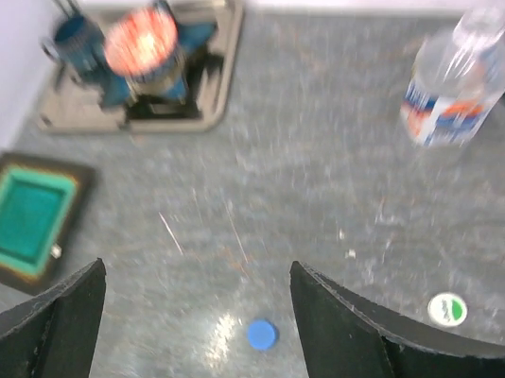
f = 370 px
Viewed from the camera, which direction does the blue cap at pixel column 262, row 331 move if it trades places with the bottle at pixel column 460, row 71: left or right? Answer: right
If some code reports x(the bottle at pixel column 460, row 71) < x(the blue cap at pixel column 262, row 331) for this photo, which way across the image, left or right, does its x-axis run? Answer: left
